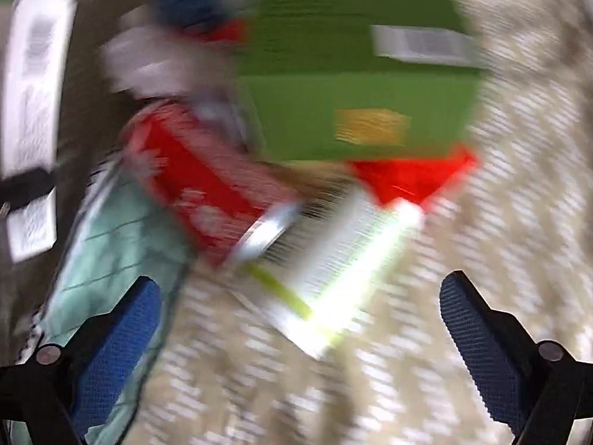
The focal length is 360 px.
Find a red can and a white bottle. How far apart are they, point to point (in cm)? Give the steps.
Red can: at (205, 183), depth ≈ 16.3 cm
White bottle: at (340, 271), depth ≈ 15.0 cm
Difference in the image plane ≈ 7.1 cm
Depth difference = 16.3 − 15.0 = 1.3 cm
Distance = √(difference in the image plane² + depth difference²) = √(7.1² + 1.3²) = 7.2 cm
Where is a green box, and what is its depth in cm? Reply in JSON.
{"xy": [358, 71], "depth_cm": 12.0}
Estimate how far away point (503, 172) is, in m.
0.22
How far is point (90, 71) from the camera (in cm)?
28.9
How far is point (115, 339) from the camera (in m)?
0.08
